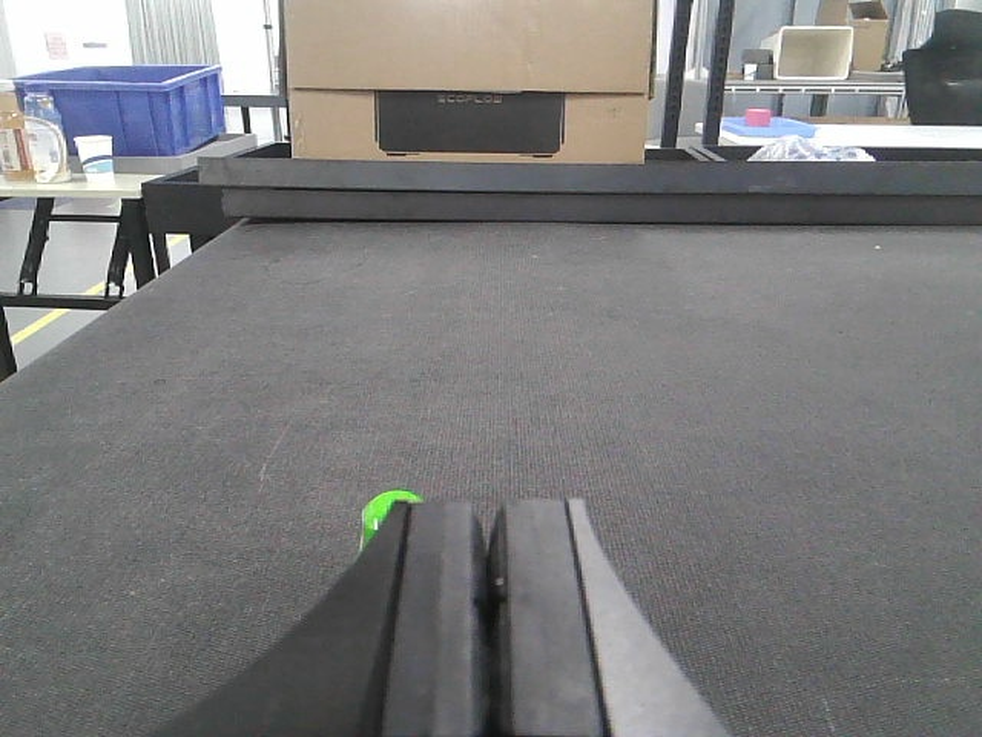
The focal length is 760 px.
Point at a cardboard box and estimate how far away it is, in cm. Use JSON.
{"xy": [468, 76], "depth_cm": 98.1}
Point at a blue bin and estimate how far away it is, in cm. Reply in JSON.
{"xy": [114, 105], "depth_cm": 165.3}
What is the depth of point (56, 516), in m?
0.390
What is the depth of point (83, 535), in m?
0.375
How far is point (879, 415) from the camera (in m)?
0.492
